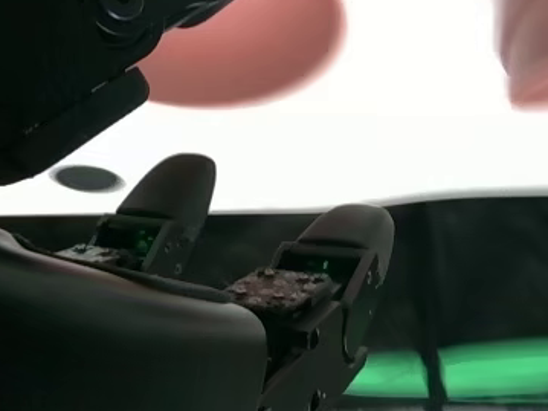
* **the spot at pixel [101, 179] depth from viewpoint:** 47.1 centimetres
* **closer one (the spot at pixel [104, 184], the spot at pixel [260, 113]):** the spot at pixel [260, 113]
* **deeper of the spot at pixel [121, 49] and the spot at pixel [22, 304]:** the spot at pixel [121, 49]
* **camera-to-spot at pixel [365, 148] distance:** 42.6 centimetres
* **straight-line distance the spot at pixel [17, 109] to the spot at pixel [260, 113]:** 30.3 centimetres
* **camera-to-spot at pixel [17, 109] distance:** 8.1 centimetres
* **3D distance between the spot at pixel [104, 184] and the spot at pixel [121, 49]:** 40.5 centimetres
